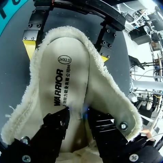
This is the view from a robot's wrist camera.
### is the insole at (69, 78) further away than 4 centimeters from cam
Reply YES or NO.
YES

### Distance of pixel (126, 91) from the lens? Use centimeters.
About 16.4 centimeters from the camera.

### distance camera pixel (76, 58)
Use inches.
Looks like 3.7 inches.

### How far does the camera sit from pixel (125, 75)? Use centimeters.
16.1 centimeters from the camera.

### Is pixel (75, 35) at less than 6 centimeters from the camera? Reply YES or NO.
NO

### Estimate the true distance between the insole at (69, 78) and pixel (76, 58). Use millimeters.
~28 millimeters

